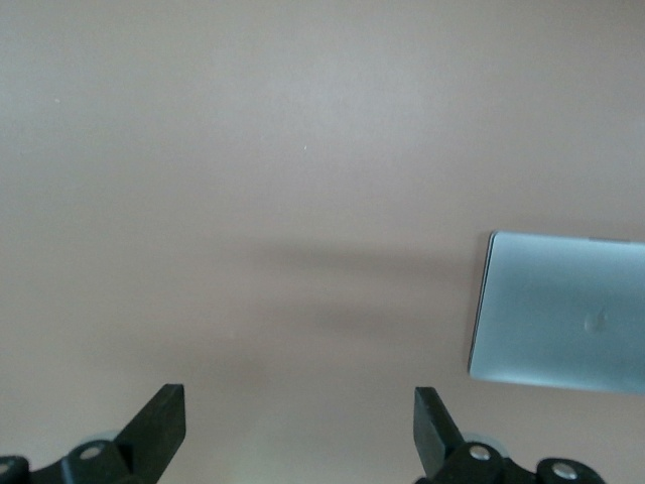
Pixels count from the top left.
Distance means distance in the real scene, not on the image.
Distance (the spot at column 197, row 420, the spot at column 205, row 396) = 4.4 centimeters
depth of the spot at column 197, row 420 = 58.4 centimeters
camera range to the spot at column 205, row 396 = 57.5 centimeters
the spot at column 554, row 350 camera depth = 53.2 centimeters
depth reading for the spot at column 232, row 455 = 59.3 centimeters
